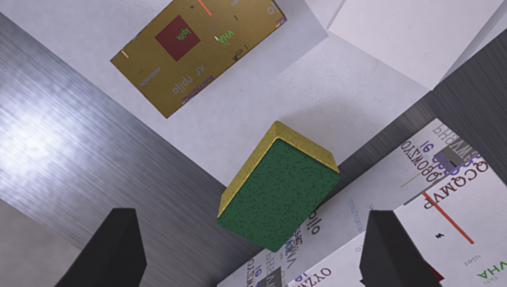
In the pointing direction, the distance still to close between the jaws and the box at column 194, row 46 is thirteen centimetres.
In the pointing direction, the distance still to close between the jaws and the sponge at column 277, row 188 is twelve centimetres.
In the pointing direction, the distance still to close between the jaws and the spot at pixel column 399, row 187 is twelve centimetres.
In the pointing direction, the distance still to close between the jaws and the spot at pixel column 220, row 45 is thirteen centimetres.
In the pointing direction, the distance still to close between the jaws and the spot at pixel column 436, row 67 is fifteen centimetres.
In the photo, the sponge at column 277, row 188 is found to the right of the gripper.
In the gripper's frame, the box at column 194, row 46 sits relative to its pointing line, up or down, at three centimetres up.
